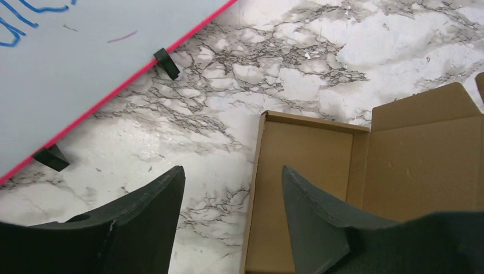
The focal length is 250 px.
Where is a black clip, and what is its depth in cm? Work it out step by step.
Pixel: (165, 63)
Edge pixels: (157, 51), (175, 77)
Size in the image = sqrt((175 - 157)^2 + (77 - 51)^2) = 32 px
True size ≈ 3.2 cm
Depth = focal length * true size / size in the image = 250 * 3.2 / 32 = 25.0 cm
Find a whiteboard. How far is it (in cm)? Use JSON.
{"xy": [77, 44], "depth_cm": 21.4}
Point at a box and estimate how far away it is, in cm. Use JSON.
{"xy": [402, 168], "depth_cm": 23.6}
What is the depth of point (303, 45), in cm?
32.2
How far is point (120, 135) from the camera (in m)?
0.28
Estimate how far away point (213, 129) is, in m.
0.30
